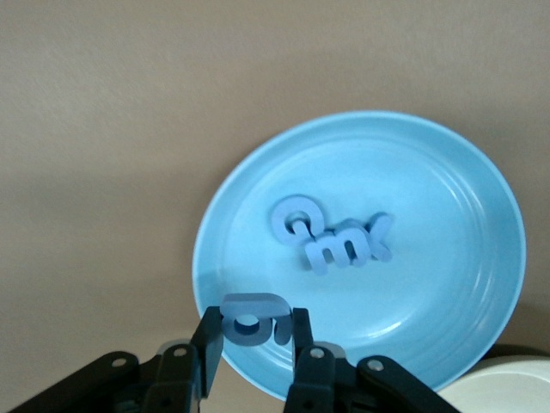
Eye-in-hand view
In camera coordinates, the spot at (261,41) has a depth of 186 mm.
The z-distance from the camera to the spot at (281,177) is 200 mm.
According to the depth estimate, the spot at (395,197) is 205 mm from the camera.
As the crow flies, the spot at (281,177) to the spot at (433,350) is 158 mm.
